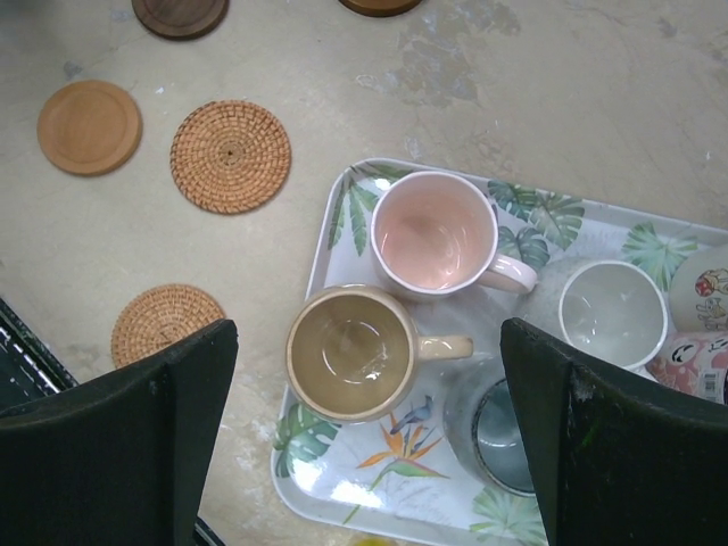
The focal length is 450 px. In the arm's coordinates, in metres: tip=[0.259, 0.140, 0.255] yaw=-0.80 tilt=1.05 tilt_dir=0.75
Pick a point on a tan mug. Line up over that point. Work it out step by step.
Tan mug: pixel (355, 349)
Spot straight below the gripper: (361, 340)
Error right in the image ~ -0.005 m
Error up in the image ~ -0.008 m
Image right, in the arm's axes = (cos(yaw), sin(yaw)) = (cos(-0.80), sin(-0.80)) = (0.697, -0.717)
Image up, in the arm's axes = (-sin(yaw), cos(yaw)) = (0.717, 0.697)
Move = error right * image right + error up * image up = -0.005 * (0.697, -0.717) + (-0.008) * (0.717, 0.697) = (-0.009, -0.002) m
Goal = tip + move = (0.259, 0.140) + (-0.009, -0.002) = (0.250, 0.138) m
Distance to move = sqrt((-0.009)**2 + (-0.002)**2) = 0.009 m
Lined up already (within 0.02 m)? 0.009 < 0.02, so yes
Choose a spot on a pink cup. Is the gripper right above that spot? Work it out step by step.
Pink cup: pixel (433, 221)
Spot straight below the gripper: (361, 340)
Error right in the image ~ 0.061 m
Error up in the image ~ 0.100 m
Image right, in the arm's axes = (cos(yaw), sin(yaw)) = (cos(-0.80), sin(-0.80)) = (0.697, -0.717)
Image up, in the arm's axes = (-sin(yaw), cos(yaw)) = (0.717, 0.697)
Move = error right * image right + error up * image up = 0.061 * (0.697, -0.717) + 0.100 * (0.717, 0.697) = (0.114, 0.026) m
Goal = tip + move = (0.259, 0.140) + (0.114, 0.026) = (0.373, 0.166) m
Distance to move = sqrt(0.114**2 + 0.026**2) = 0.117 m
Lined up (within 0.02 m)? 0.117 >= 0.02, so no
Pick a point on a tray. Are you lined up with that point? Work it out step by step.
Tray: pixel (337, 477)
Spot straight below the gripper: (361, 340)
Error right in the image ~ -0.020 m
Error up in the image ~ -0.113 m
Image right, in the arm's axes = (cos(yaw), sin(yaw)) = (cos(-0.80), sin(-0.80)) = (0.697, -0.717)
Image up, in the arm's axes = (-sin(yaw), cos(yaw)) = (0.717, 0.697)
Move = error right * image right + error up * image up = -0.020 * (0.697, -0.717) + (-0.113) * (0.717, 0.697) = (-0.095, -0.064) m
Goal = tip + move = (0.259, 0.140) + (-0.095, -0.064) = (0.164, 0.076) m
Distance to move = sqrt((-0.095)**2 + (-0.064)**2) = 0.115 m
Lined up (within 0.02 m)? 0.115 >= 0.02, so no
